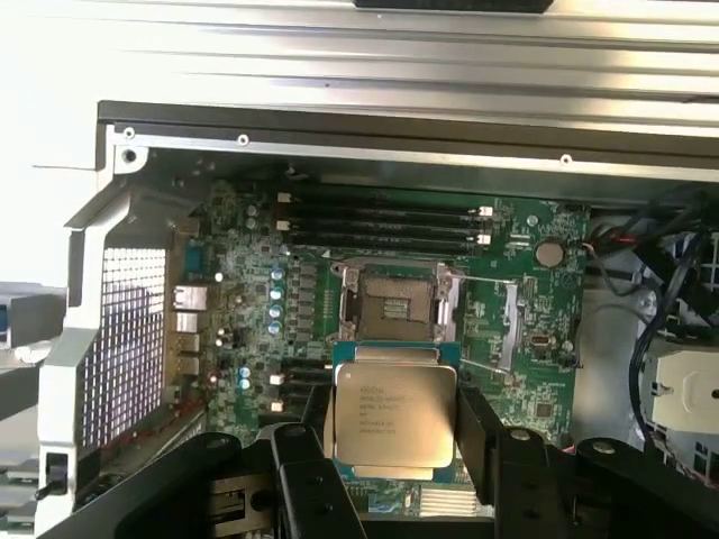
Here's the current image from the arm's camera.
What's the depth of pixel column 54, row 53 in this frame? approx. 36.3 centimeters
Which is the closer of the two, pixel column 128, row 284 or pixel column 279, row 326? pixel column 128, row 284
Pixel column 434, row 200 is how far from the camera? approx. 34.1 centimeters
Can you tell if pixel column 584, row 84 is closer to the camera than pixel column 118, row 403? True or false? false
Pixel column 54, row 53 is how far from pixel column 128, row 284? approx. 25.2 centimeters
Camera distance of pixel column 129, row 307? approx. 25.6 centimeters
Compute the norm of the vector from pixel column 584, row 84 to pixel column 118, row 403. approx. 40.1 centimeters
